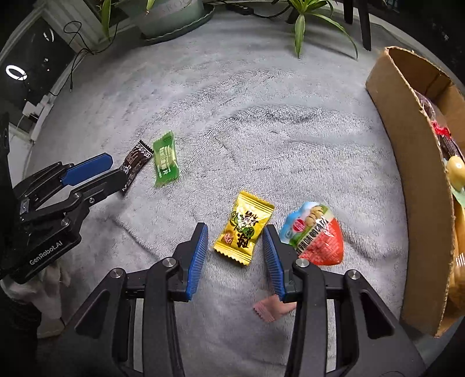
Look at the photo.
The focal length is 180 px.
To grasp the yellow packet, the gripper must open about 25 mm.
